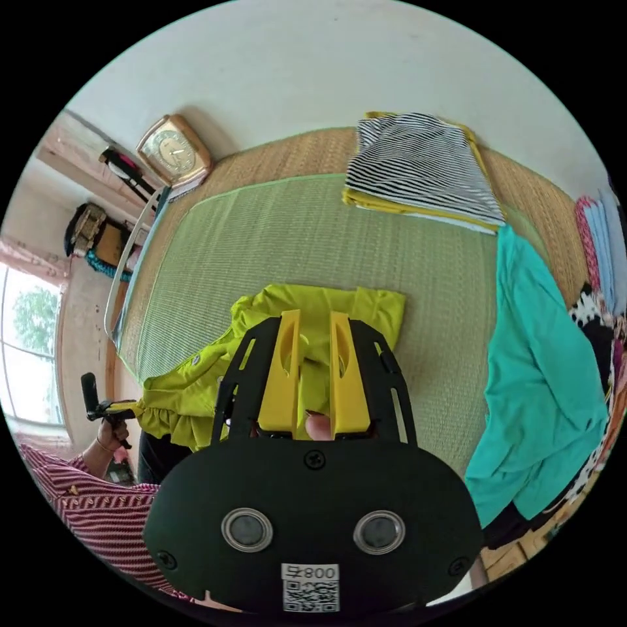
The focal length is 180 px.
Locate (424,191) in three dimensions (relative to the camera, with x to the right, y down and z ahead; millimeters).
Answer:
(195, -230, 246)

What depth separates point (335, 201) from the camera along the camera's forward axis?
0.350 metres

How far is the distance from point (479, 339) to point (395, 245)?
221 mm

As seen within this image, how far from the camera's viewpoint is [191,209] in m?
0.551

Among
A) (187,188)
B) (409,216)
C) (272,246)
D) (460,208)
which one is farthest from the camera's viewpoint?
(187,188)

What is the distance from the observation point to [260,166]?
458 mm

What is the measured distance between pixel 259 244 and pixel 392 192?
0.299 meters

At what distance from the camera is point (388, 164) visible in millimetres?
256

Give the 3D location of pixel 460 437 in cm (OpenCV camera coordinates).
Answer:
(24.2, 19.8, 20.6)

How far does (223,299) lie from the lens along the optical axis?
39.5 centimetres

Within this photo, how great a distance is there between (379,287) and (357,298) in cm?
4.5

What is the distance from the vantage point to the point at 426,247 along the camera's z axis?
0.915 ft

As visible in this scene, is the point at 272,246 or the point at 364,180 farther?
the point at 272,246

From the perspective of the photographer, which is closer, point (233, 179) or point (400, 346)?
point (400, 346)

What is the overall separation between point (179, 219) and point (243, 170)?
342 millimetres

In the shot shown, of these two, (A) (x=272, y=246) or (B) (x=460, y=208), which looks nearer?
(B) (x=460, y=208)

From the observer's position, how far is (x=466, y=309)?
242mm

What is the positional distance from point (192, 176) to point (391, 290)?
0.979 metres

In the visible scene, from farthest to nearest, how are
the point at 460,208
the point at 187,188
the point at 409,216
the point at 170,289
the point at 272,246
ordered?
the point at 187,188
the point at 170,289
the point at 272,246
the point at 409,216
the point at 460,208

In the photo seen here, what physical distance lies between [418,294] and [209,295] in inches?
18.11

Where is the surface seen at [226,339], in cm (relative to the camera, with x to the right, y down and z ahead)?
(-18.1, 4.1, 34.3)

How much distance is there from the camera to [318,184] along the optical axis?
37.2 centimetres

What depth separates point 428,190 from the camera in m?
0.244
